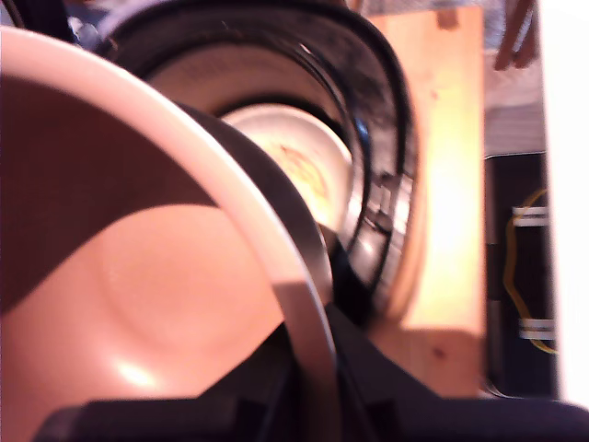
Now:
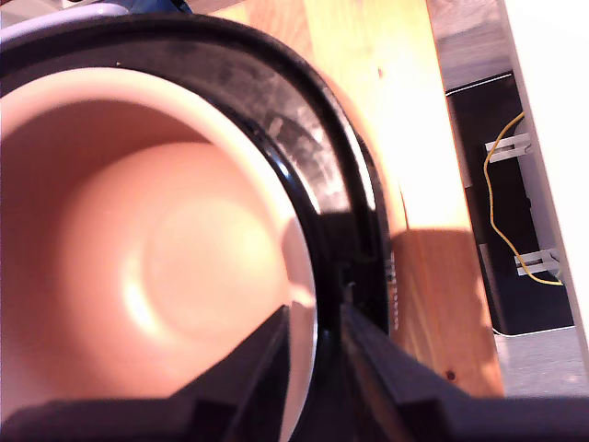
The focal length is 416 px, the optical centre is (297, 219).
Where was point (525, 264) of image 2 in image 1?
[528, 329]
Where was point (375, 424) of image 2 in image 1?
on the gripper
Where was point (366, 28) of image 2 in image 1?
[428, 60]
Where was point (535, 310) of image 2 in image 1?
[530, 376]
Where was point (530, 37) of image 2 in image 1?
[553, 87]
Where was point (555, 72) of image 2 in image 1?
[567, 117]
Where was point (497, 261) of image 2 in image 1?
[503, 320]
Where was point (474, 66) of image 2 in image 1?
[518, 139]
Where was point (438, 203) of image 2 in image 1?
[455, 206]
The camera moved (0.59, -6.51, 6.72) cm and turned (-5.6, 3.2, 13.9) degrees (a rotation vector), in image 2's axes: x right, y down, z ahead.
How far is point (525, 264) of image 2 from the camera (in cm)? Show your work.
Match in image 1: (528, 329)
Lens distortion: small
Without the rotation = (528, 329) rotated by (5.6, -3.2, -13.9) degrees = (510, 231)
Shift in y = 231 - 264 = -33 px
Pixels from centre = 231 - 219 = 12 px
Depth = (focal length · move down - pixels from centre · move ahead) / shift = (416 · (-6.51) - 12 · 6.72) / (-33) = (-2708.16 - 80.64) / (-33) = -2788.8 / (-33) = 84.5 cm
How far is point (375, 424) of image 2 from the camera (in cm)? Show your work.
Match in image 1: it moves with the camera, so can't triangulate
Depth ≈ 9.2 cm
